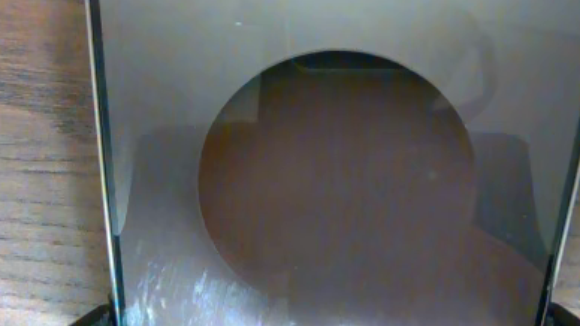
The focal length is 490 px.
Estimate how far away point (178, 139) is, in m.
0.075
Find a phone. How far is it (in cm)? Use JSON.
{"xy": [350, 39], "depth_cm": 7.1}
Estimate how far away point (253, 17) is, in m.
0.070
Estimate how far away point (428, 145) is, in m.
0.076
